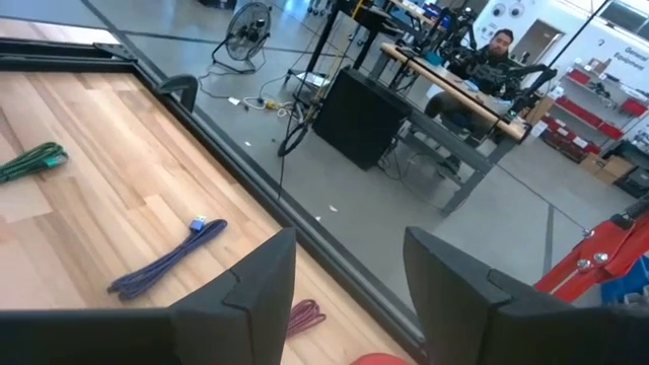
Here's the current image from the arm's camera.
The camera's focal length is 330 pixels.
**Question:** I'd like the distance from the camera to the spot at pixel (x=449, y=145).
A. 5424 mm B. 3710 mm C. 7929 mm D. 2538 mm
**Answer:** D. 2538 mm

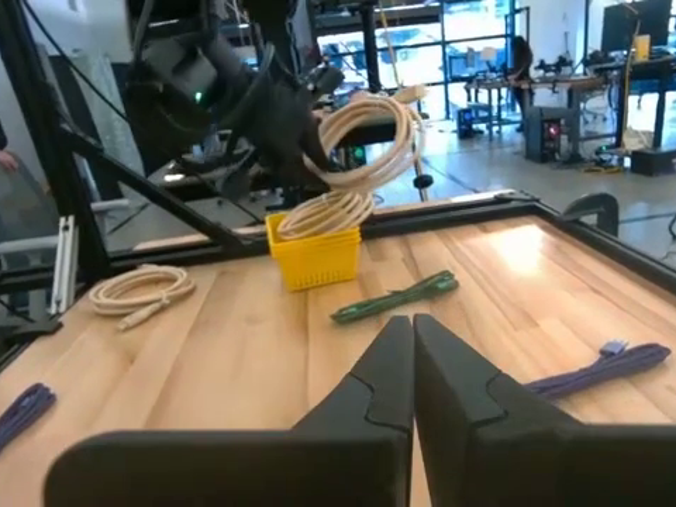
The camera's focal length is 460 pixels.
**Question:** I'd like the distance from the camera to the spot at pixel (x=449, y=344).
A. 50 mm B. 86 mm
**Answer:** B. 86 mm

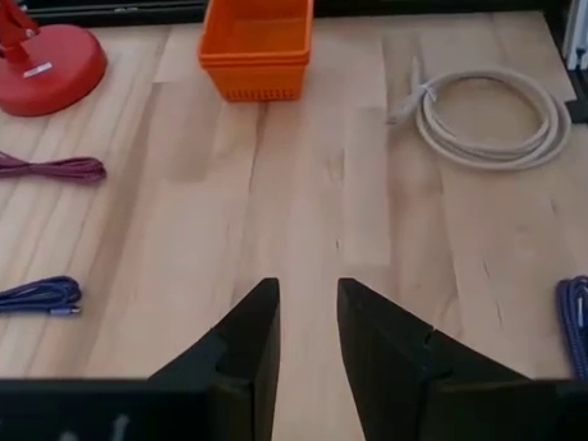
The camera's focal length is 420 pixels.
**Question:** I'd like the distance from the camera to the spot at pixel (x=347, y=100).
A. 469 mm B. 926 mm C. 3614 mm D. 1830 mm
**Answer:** A. 469 mm

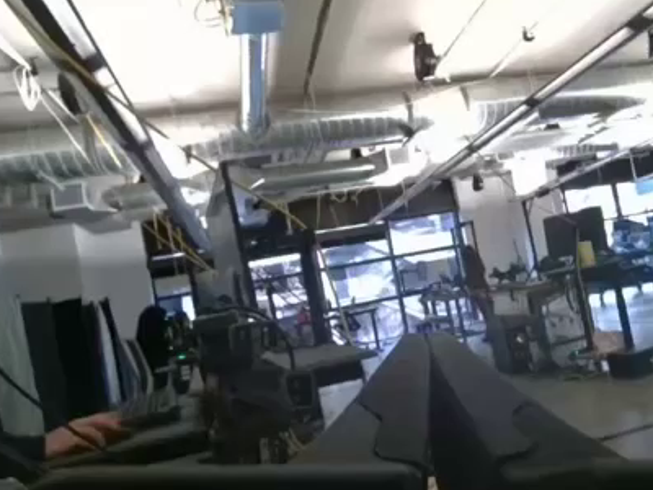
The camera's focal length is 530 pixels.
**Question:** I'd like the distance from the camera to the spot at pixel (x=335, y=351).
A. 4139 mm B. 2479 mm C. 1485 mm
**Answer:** C. 1485 mm

